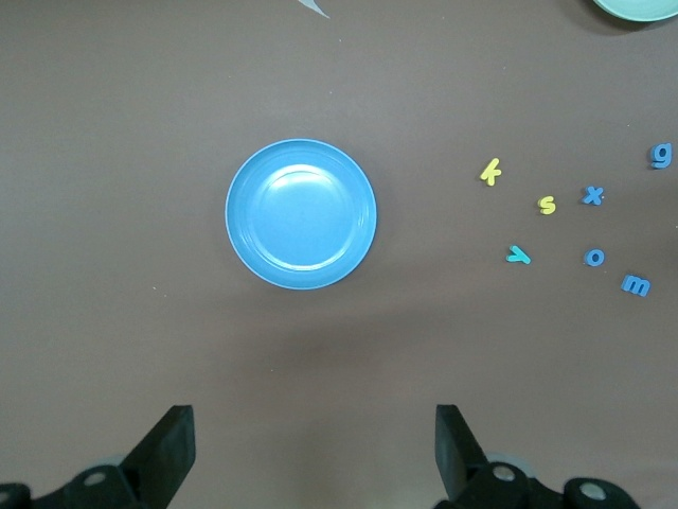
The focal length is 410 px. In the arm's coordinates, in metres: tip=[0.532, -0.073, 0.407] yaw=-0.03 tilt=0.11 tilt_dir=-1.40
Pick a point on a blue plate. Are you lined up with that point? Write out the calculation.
Blue plate: pixel (300, 200)
Where the gripper would land: (327, 245)
Offset right in the image ≈ -0.036 m
Offset up in the image ≈ 0.062 m
Image right, in the arm's axes = (cos(yaw), sin(yaw)) = (cos(-0.03), sin(-0.03)) = (1.000, -0.030)
Image up, in the arm's axes = (-sin(yaw), cos(yaw)) = (0.030, 1.000)
Move = offset right × image right + offset up × image up = -0.036 × (1.000, -0.030) + 0.062 × (0.030, 1.000) = (-0.034, 0.063) m
Goal = tip + move = (0.532, -0.073) + (-0.034, 0.063) = (0.498, -0.010) m
Length of the move = √((-0.034)² + 0.063²) = 0.072 m
Lined up (within 0.02 m)? 0.072 ≥ 0.02, so no
